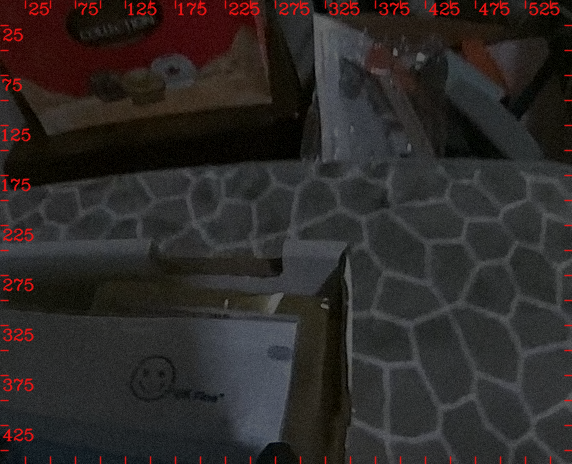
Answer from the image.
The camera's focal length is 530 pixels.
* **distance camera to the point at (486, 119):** 551 mm
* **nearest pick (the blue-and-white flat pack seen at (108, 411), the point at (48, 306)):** the blue-and-white flat pack seen at (108, 411)
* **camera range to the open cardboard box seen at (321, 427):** 158 mm
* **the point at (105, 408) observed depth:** 169 mm
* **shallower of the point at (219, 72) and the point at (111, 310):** the point at (111, 310)
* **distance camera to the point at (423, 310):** 249 mm
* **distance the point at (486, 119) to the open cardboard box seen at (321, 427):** 486 mm
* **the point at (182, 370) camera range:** 176 mm
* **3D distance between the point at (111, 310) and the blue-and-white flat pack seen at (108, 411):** 43 mm
